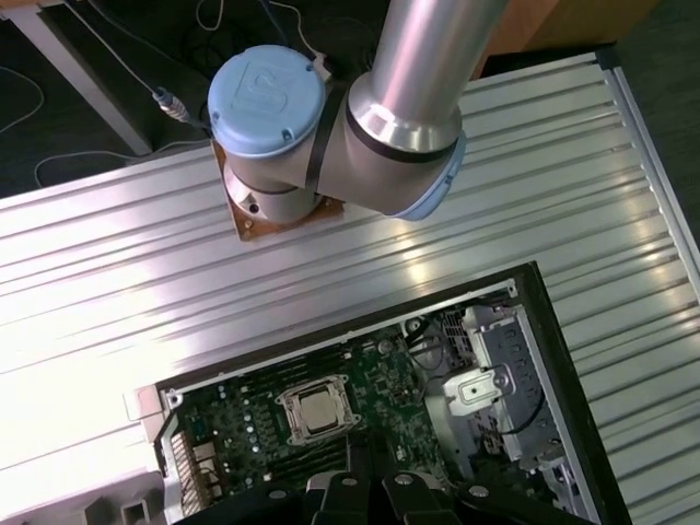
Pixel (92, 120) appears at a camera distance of 1.51 m.
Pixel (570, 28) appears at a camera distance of 1.21 m.
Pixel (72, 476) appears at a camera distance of 0.56 m.
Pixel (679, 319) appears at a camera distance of 0.68 m.
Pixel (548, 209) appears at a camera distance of 0.69 m.
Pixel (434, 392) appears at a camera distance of 0.62 m.
